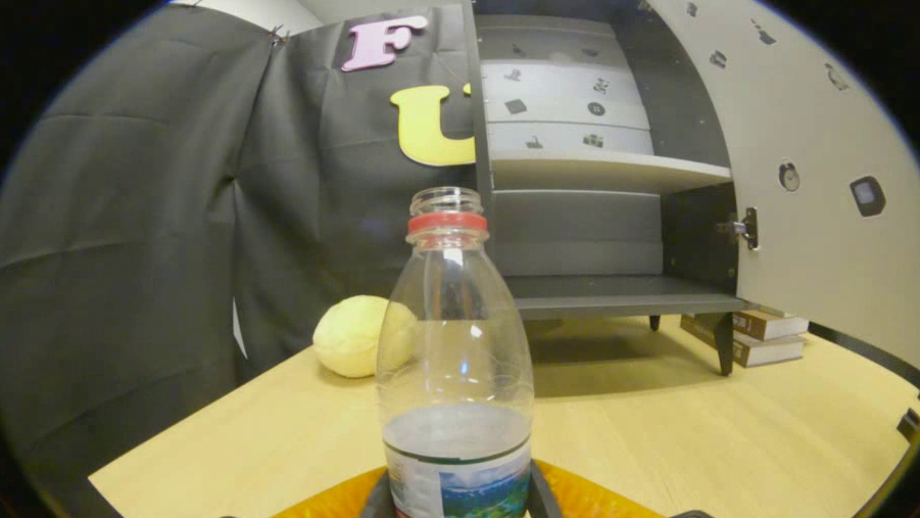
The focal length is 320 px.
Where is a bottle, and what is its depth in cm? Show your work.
Pixel: (451, 344)
Edges: (378, 402), (532, 386)
Size in the image = √((532 − 378)² + (402 − 386)²) = 155 px
Actual size ≈ 5.3 cm
Distance = focal length × actual size ÷ size in the image = 320 × 5.3 ÷ 155 = 10.9 cm
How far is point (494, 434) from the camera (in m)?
0.10
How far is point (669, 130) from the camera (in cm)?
46.3
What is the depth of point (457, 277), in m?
0.11
